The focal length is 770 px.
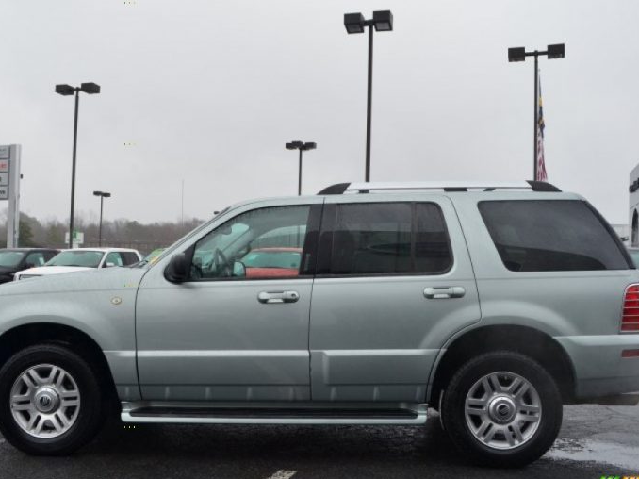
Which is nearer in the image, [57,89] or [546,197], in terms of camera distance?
[546,197]

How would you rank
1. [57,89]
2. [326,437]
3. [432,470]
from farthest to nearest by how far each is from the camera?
[57,89] > [326,437] > [432,470]

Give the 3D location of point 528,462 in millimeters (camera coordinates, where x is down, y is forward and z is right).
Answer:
(1549, 5380, 1450)

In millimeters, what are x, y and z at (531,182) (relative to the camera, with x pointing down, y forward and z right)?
(-434, 5892, 1611)

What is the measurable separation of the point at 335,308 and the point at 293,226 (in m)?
0.75

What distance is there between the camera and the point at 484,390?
5.42 meters

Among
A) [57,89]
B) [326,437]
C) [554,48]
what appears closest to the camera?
[326,437]

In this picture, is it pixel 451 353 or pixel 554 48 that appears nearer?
pixel 451 353

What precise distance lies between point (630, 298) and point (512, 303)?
2.72 feet

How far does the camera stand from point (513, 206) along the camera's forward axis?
5735 mm

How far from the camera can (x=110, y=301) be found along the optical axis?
18.4 ft

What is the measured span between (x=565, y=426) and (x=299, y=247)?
3.11 m

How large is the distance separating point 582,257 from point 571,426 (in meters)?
2.14

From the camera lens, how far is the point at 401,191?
19.1ft

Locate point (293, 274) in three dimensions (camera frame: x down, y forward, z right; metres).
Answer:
(0.26, 5.58, -0.19)

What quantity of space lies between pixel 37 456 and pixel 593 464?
4.02 meters

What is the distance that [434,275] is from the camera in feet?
18.0

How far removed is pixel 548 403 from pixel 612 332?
0.67 meters

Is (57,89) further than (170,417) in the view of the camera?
Yes

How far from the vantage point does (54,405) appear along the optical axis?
5.63 meters

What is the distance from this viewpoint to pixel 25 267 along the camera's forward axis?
1950 centimetres

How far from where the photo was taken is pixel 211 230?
5728 mm

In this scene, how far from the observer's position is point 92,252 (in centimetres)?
1831
